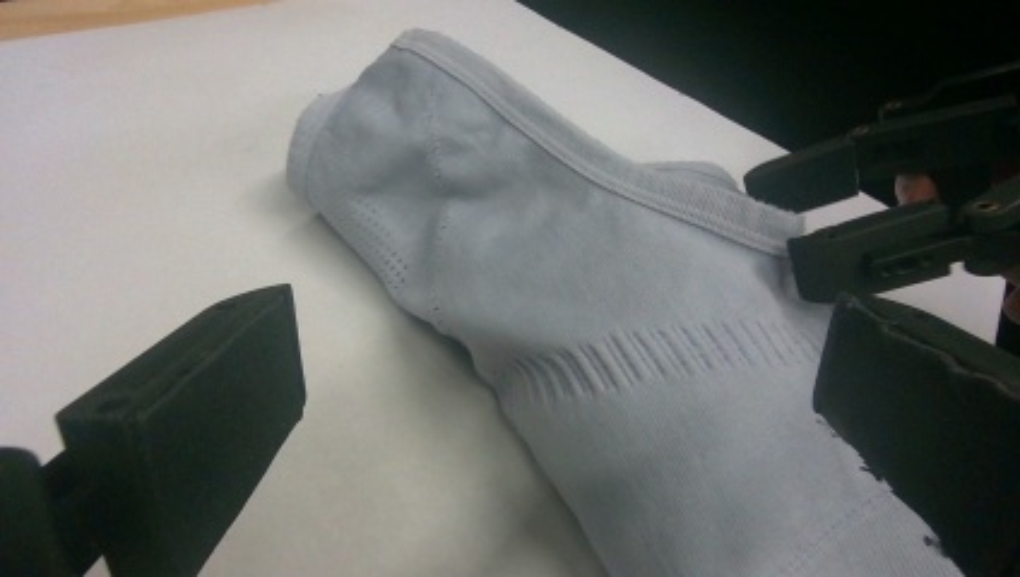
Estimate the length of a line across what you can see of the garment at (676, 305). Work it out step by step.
Real span ≈ 11.5 cm
Edges: (520, 435), (791, 211)
Span in the image = √((791 − 520)² + (435 − 211)²) = 352 px
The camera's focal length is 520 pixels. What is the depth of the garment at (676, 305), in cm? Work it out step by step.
Depth = focal length × real span / span in the image = 520 × 11.5 / 352 = 17.0 cm
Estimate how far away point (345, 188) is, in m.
0.215
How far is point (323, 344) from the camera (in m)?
0.202
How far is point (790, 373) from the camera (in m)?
0.156
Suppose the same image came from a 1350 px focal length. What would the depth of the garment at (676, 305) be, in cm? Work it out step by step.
Depth = focal length × real span / span in the image = 1350 × 11.5 / 352 = 44.1 cm
